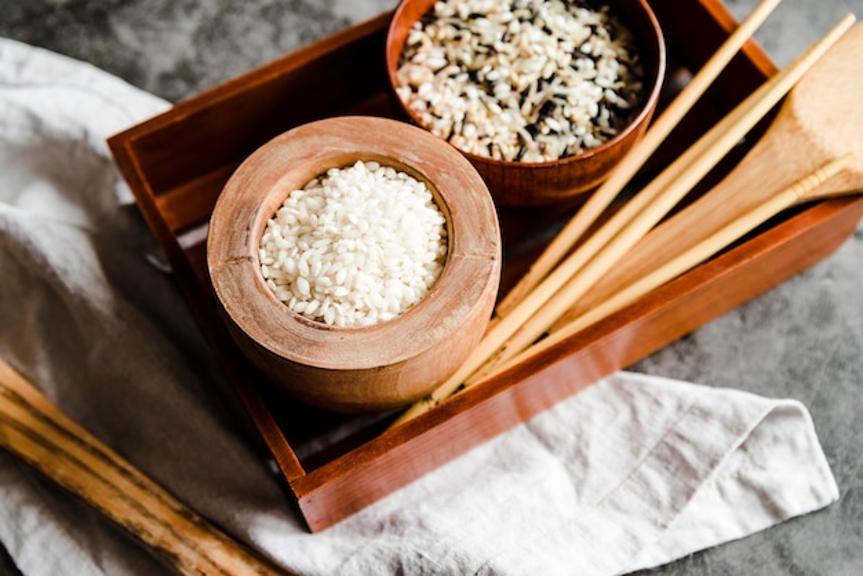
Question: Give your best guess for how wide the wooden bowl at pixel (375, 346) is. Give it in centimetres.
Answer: 9.7

